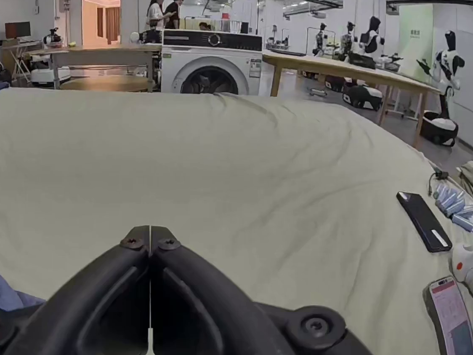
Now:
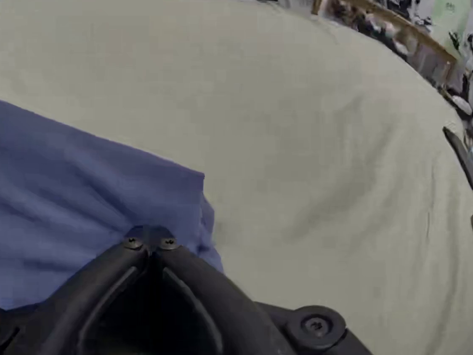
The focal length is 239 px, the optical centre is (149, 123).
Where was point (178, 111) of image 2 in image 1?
[77, 250]
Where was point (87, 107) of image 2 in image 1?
[14, 244]
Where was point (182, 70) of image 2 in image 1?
[95, 207]
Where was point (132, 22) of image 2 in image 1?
[73, 150]
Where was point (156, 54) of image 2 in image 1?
[79, 190]
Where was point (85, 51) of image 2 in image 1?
[25, 186]
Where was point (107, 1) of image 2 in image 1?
[62, 119]
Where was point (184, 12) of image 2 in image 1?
[124, 130]
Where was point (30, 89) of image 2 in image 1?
out of view
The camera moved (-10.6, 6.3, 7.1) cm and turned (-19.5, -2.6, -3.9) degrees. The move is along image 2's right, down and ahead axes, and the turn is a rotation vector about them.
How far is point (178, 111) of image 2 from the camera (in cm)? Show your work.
In image 1: (77, 250)
Lens distortion: too large to triangulate
Depth by eye: about 21.5 cm
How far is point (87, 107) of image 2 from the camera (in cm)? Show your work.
In image 1: (14, 244)
Lens distortion: too large to triangulate
Depth by eye: about 21.3 cm
